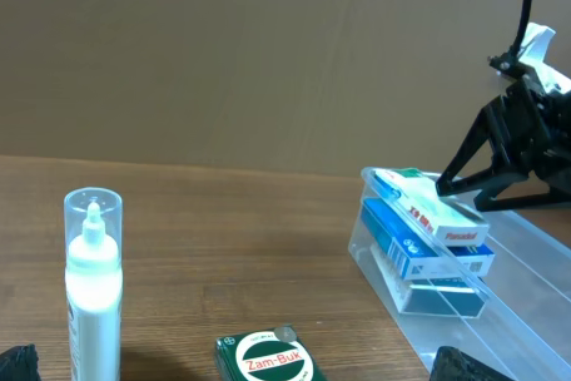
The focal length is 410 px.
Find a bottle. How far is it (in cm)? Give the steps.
Position in the image: (93, 203)
Edges: (68, 299), (120, 299)
Size in pixels = 120 − 68 = 52 px
Actual size ≈ 2.7 cm
Distance = focal length × actual size / size in pixels = 410 × 2.7 / 52 = 21.3 cm
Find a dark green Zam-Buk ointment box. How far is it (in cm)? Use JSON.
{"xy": [274, 379], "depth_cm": 27.4}
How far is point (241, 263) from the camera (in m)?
0.423
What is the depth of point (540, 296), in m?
0.371
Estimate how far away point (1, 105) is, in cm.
52.9
